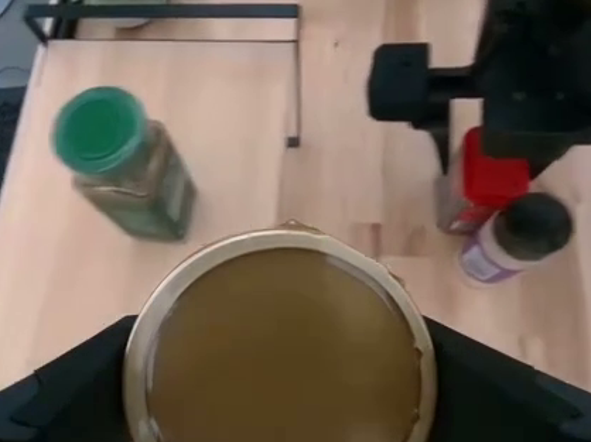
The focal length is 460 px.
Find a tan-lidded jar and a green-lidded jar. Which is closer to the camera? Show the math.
Tan-lidded jar: at (280, 383), depth ~ 8.4 cm
Green-lidded jar: at (110, 144), depth ~ 20.2 cm
Depths: 8.4 < 20.2
Answer: tan-lidded jar
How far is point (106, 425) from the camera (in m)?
0.078
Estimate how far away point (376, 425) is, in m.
0.084
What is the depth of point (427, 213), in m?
0.432
